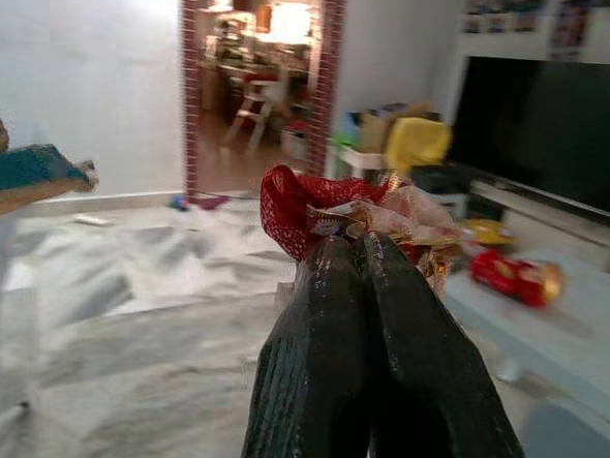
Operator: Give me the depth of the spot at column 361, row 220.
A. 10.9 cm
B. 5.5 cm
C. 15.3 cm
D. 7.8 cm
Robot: A. 10.9 cm
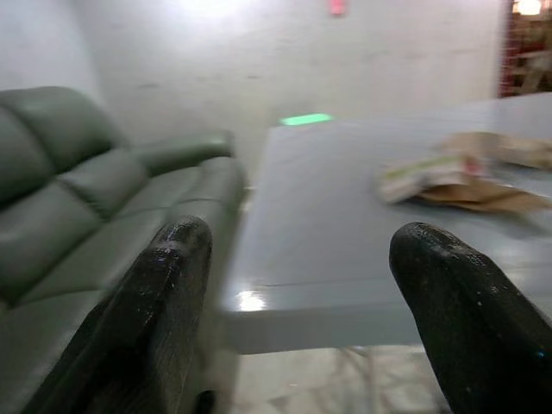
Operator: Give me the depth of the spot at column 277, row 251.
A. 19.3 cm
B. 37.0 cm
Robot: B. 37.0 cm
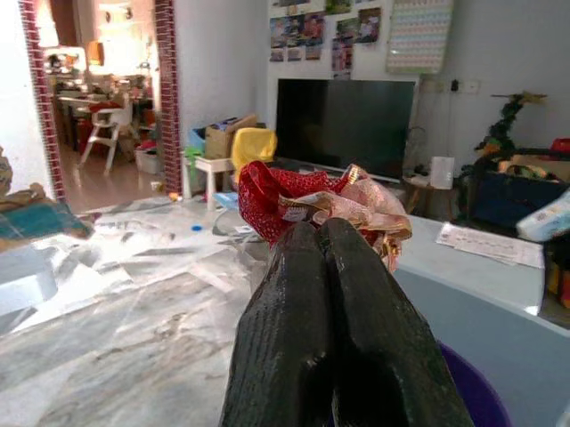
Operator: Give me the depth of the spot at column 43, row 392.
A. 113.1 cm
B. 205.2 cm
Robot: A. 113.1 cm
